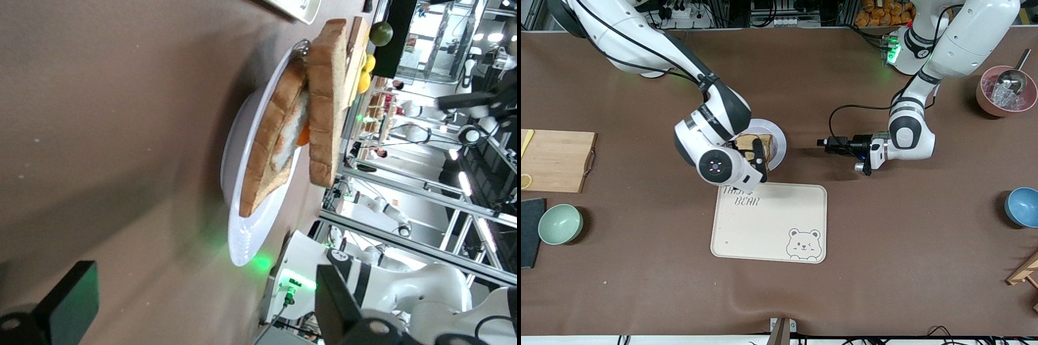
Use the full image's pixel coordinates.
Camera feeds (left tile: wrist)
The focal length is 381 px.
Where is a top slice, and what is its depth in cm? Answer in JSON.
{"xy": [328, 101], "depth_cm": 29.7}
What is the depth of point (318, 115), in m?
0.31
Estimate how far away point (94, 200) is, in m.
0.18
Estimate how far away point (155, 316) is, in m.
0.29
